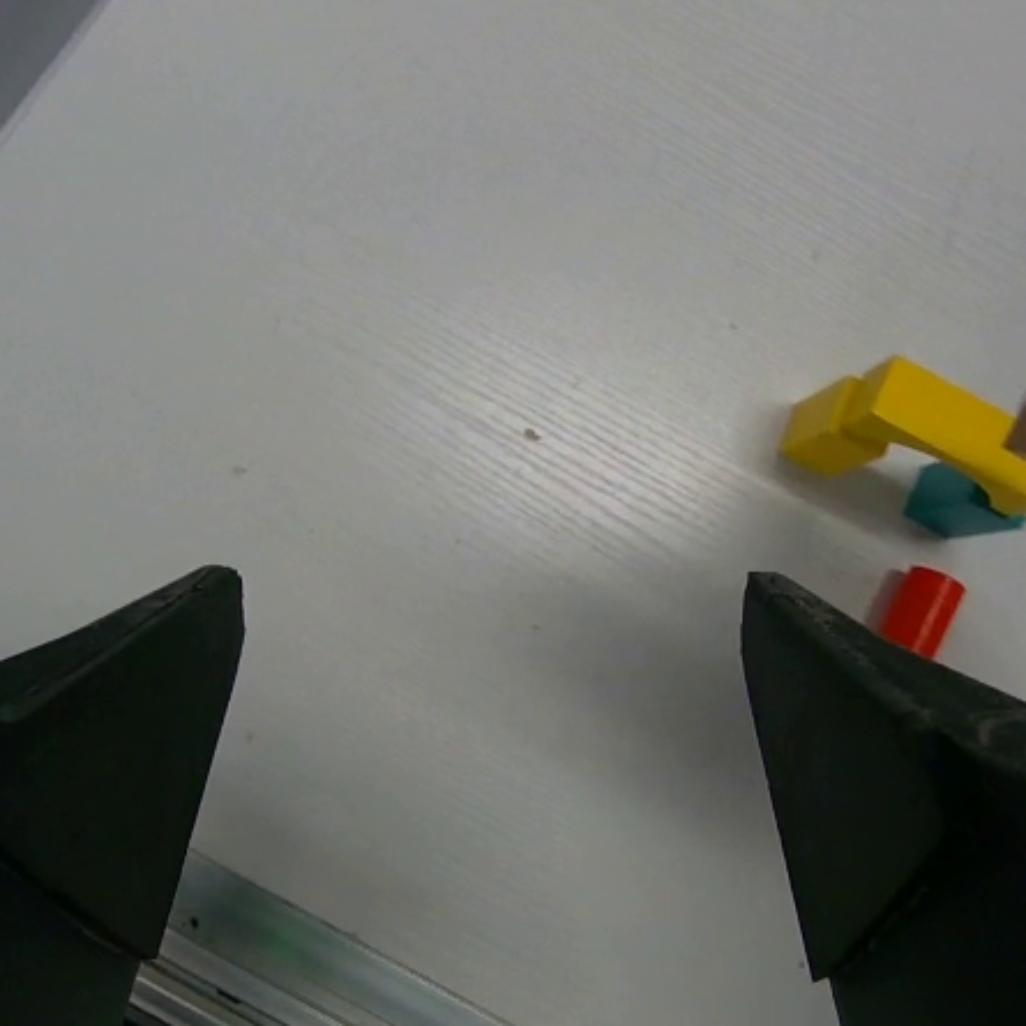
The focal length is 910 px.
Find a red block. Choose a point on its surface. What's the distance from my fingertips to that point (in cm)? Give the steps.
Where the fingertips would meet: pixel (487, 590), depth ≈ 14.9 cm
Red block: pixel (930, 596), depth ≈ 36.7 cm
Ahead = object depth - fingertip depth = 36.7 - 14.9 = 21.8 cm
Right of the fingertips ≈ 17.3 cm
Down from the fingertips ≈ 2.7 cm
Total distance = sqrt(ahead^2 + right^2 + down^2) = sqrt(21.8^2 + 17.3^2 + 2.7^2) = 28.0 cm
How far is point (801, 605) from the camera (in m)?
0.122
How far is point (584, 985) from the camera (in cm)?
35.3
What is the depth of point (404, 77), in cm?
39.5
